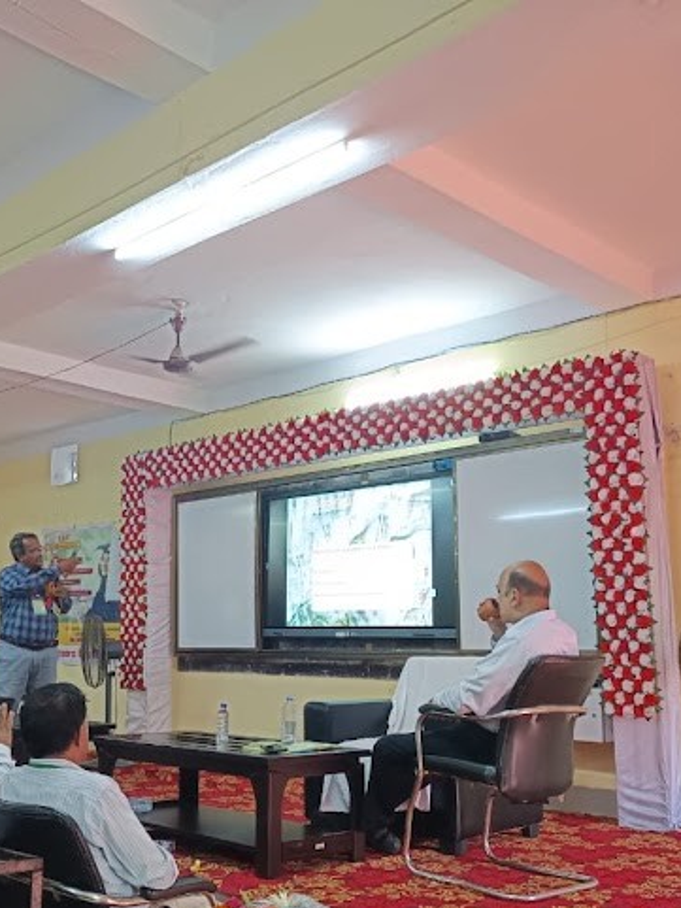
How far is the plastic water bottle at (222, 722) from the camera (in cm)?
504.7
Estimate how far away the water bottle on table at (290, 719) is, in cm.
549.2
